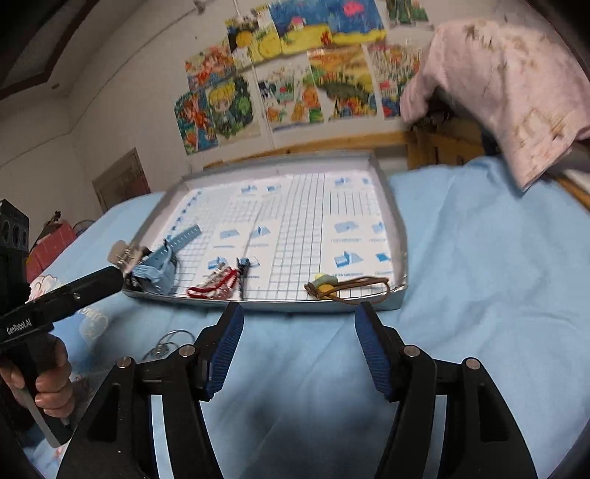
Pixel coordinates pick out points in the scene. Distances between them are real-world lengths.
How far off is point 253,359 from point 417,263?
0.543ft

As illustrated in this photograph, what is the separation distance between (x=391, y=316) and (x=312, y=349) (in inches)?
2.60

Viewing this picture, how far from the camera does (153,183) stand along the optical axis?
1345 millimetres

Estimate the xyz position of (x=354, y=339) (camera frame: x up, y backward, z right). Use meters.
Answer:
(-0.065, -0.149, 0.041)

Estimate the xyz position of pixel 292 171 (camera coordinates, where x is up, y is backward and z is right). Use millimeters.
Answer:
(125, -353, -6)

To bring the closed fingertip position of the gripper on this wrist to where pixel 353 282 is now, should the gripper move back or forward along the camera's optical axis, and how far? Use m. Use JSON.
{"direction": "forward", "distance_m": 0.062}

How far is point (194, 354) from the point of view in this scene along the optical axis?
71 mm

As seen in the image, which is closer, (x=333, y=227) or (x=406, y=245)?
(x=406, y=245)

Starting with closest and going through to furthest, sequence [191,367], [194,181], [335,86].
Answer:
[191,367]
[194,181]
[335,86]

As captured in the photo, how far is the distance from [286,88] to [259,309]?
1056 mm

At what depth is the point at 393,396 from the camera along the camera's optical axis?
6.1cm

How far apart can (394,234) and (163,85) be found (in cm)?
151.9

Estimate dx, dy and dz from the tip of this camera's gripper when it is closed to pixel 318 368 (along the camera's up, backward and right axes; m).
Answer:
(-0.043, -0.007, 0.014)

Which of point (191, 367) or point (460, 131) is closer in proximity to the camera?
point (191, 367)

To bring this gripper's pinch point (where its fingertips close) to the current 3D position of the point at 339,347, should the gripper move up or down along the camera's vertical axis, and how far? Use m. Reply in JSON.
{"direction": "down", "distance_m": 0.033}

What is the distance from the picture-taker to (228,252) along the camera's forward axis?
0.26m

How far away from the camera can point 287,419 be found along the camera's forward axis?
4.21 inches

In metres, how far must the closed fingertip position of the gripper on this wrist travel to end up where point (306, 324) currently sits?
0.06

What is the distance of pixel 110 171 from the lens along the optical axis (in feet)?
4.56

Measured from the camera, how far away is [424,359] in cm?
6.6

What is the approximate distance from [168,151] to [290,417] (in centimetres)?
152.5

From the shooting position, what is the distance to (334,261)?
0.725ft

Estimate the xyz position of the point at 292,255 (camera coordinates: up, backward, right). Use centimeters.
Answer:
(-0.6, -23.6, -0.4)

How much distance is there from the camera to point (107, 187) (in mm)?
1504

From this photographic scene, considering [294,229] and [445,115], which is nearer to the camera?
[294,229]

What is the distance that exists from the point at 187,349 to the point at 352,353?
106 mm

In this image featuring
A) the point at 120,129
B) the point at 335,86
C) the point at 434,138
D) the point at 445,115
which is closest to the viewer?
the point at 445,115
